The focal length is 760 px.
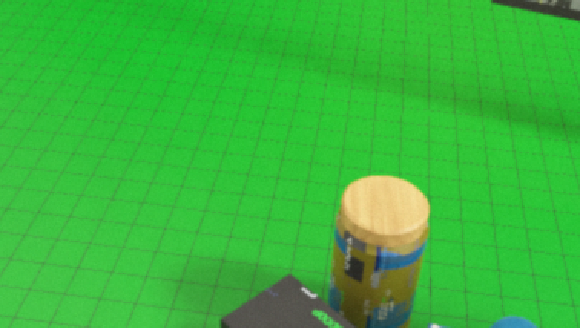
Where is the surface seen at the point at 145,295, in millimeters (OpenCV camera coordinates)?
(-115, 104, 612)

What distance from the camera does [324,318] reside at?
19.78 inches

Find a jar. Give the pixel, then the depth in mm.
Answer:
(378, 256), 505 mm

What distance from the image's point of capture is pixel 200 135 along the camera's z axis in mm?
779

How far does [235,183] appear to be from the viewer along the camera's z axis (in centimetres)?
72.3

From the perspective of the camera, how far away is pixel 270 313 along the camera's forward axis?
0.504 metres

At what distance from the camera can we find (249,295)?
616mm

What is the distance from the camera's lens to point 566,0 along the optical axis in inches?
27.80

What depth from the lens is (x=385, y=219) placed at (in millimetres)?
503

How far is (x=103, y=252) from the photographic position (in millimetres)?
647
